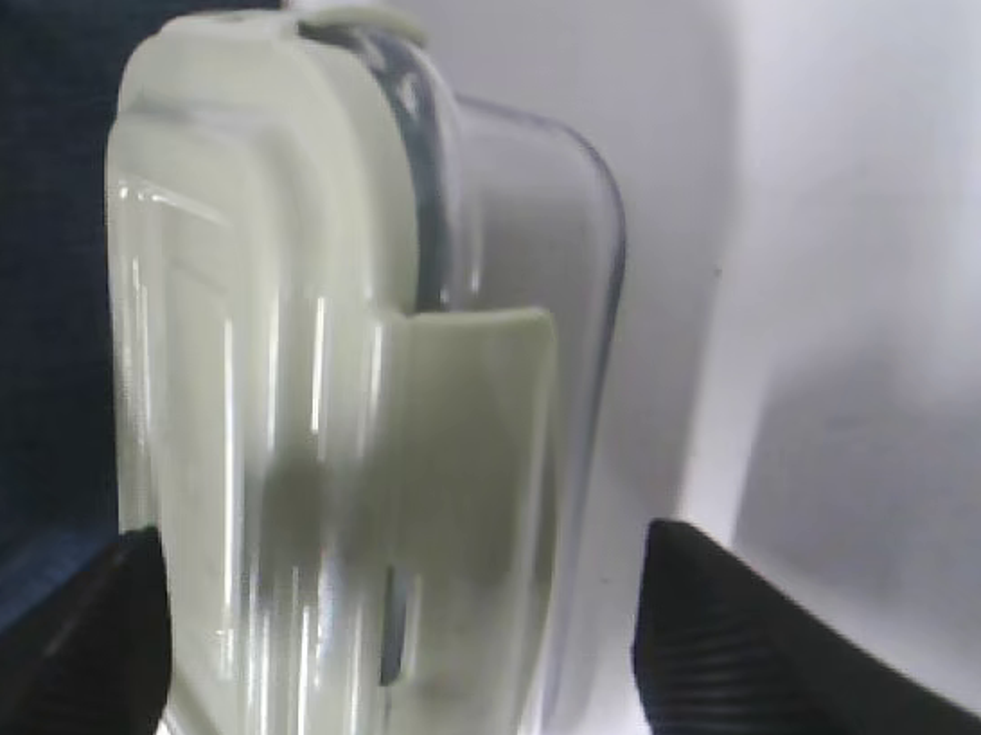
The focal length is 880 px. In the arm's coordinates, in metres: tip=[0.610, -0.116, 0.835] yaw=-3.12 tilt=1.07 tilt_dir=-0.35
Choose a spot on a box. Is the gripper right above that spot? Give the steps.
Box: pixel (317, 446)
Going straight down, the gripper lands at: (401, 580)
Offset right in the picture ≈ -0.001 m
Offset up in the picture ≈ 0.019 m
Picture right, in the arm's axes = (cos(yaw), sin(yaw)) = (cos(-3.12), sin(-3.12)) = (-1.000, -0.022)
Picture up, in the arm's axes = (-sin(yaw), cos(yaw)) = (0.022, -1.000)
Move = offset right · picture right + offset up · picture up = -0.001 · (-1.000, -0.022) + 0.019 · (0.022, -1.000) = (0.001, -0.019) m
Target = tip + move = (0.610, -0.116) + (0.001, -0.019) = (0.611, -0.135) m
Length of the move = √(0.001² + (-0.019)²) = 0.019 m
Lined up (within 0.02 m)? 0.019 < 0.02, so yes
